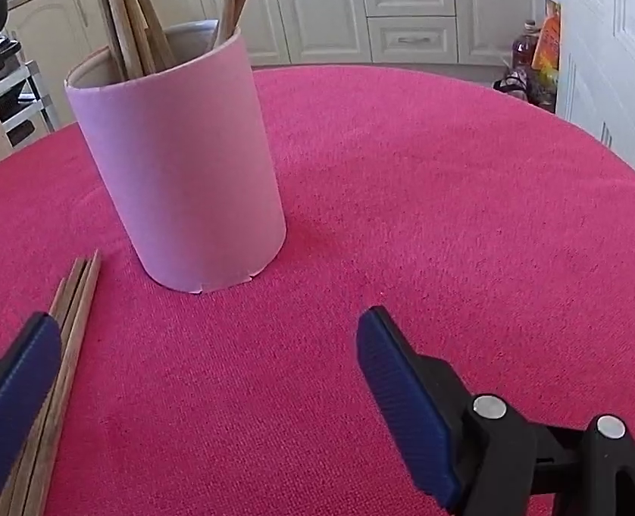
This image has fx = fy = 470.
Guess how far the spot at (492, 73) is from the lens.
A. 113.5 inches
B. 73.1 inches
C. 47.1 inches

B. 73.1 inches

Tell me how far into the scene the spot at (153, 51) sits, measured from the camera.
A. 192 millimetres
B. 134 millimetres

A. 192 millimetres

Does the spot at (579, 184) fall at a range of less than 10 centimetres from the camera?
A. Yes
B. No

B. No

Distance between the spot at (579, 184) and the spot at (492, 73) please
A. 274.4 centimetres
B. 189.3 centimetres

B. 189.3 centimetres

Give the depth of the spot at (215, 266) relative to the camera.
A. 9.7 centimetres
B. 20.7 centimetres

B. 20.7 centimetres

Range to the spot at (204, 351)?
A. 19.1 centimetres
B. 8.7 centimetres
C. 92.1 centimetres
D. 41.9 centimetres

A. 19.1 centimetres

